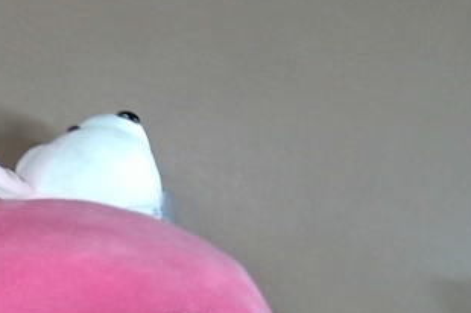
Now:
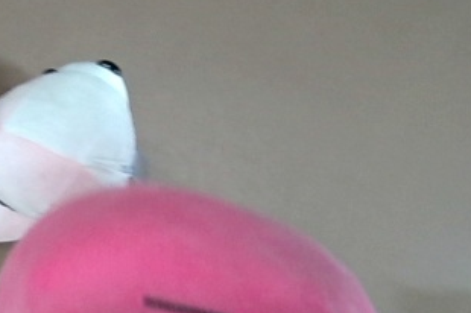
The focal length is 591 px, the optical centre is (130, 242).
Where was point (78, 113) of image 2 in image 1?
[105, 166]
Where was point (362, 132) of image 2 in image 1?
[377, 135]
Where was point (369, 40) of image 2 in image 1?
[373, 44]
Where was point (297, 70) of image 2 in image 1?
[305, 84]
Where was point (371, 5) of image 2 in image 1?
[370, 11]
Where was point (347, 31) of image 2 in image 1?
[349, 39]
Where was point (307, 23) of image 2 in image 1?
[310, 38]
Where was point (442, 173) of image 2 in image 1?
[463, 163]
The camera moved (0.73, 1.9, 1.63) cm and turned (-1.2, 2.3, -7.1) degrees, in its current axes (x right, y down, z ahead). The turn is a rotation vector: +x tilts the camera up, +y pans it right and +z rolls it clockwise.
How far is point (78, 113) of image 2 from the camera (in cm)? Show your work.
In image 1: (105, 166)
Lens distortion: small
Corrected for the turn = (105, 166) rotated by (1.2, -2.3, 7.1) degrees = (92, 149)
Parallax in y = 149 − 113 = 36 px
Pixels from centre = 149 − 242 = -93 px
Depth = (focal length × move down − pixels from centre × move ahead) / parallax = (591 × 1.9 − (-93) × 1.63) / 36 = (1122.9 − (-151.59)) / 36 = 1274.49 / 36 = 35.4 cm
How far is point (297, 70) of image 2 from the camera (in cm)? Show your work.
In image 1: (305, 84)
Lens distortion: small
Corrected for the turn = (305, 84) rotated by (1.2, -2.3, 7.1) degrees = (299, 94)
Parallax in y = 94 − 70 = 24 px
Pixels from centre = 94 − 242 = -148 px
Depth = (focal length × move down − pixels from centre × move ahead) / parallax = (591 × 1.9 − (-148) × 1.63) / 24 = (1122.9 − (-241.24)) / 24 = 1364.14 / 24 = 56.8 cm
